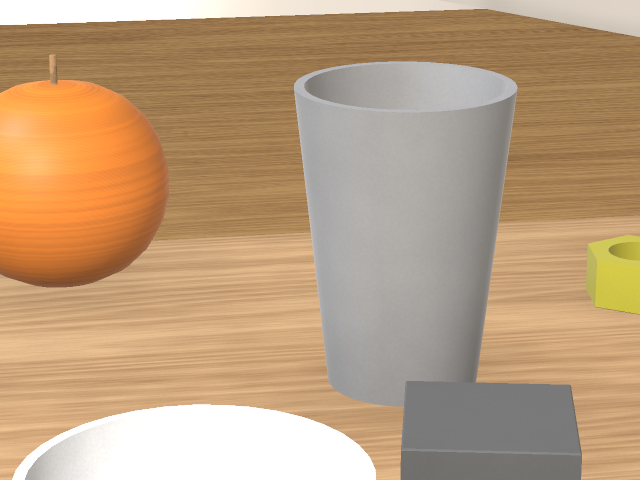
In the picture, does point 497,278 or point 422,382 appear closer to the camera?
point 422,382

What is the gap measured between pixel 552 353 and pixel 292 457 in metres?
0.137

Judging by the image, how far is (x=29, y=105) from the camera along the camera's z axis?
60.7cm

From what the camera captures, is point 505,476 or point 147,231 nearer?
point 505,476

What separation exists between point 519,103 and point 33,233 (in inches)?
128.73

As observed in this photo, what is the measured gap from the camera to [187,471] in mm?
470

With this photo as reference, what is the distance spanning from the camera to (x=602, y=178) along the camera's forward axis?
10.713 feet

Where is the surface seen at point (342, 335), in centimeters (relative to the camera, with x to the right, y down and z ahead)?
(0.7, 2.8, 53.3)

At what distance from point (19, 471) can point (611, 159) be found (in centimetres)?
302.4

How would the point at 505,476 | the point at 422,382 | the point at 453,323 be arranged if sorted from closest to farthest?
the point at 505,476 < the point at 422,382 < the point at 453,323

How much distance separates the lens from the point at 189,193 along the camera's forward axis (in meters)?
3.184

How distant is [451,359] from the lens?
532 millimetres

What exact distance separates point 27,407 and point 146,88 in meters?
3.462

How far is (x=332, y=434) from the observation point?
45.7cm

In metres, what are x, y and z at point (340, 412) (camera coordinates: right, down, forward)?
(0.006, 0.051, 0.530)

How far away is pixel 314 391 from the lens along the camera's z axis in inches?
21.45

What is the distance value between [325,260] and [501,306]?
107 mm

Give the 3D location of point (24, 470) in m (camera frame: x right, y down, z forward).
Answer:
(-0.072, 0.056, 0.437)

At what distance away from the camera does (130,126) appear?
0.615 meters

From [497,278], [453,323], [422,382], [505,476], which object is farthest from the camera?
[497,278]

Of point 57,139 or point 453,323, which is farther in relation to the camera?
point 57,139

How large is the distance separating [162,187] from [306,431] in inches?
7.17

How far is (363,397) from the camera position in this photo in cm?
53.6
